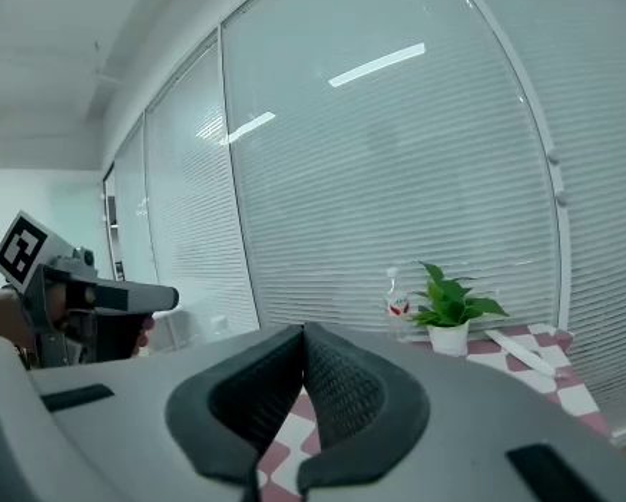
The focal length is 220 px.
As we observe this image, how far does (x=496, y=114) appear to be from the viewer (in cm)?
41.3

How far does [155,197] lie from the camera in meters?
1.37

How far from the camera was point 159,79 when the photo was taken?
1.14 metres

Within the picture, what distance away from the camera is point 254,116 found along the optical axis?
808 mm

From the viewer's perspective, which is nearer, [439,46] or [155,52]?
[439,46]

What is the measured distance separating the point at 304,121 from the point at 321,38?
35.8 centimetres

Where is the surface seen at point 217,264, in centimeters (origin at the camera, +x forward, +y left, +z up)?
(106.9, 49.4, -7.9)

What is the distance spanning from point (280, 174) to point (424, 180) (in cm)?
52.4

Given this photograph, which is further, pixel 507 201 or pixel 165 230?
pixel 165 230

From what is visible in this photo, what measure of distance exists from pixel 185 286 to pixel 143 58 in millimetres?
2284

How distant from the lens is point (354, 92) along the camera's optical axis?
0.59 meters

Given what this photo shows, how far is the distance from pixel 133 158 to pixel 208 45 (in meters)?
1.33

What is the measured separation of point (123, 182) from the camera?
1788mm

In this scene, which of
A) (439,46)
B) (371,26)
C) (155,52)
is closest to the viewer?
(439,46)

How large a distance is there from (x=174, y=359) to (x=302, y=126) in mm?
812

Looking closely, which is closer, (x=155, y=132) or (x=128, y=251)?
(x=155, y=132)

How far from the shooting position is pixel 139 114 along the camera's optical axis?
1.36 m

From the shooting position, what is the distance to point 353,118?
620 millimetres

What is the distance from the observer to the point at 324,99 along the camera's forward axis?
650 millimetres

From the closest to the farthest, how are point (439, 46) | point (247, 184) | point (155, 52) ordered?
point (439, 46), point (247, 184), point (155, 52)

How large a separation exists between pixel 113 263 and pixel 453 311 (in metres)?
3.76

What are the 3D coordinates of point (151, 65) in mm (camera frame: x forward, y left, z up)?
(1207, 1465, 1596)

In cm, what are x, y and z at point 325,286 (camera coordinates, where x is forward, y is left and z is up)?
(79.6, -4.7, -12.9)
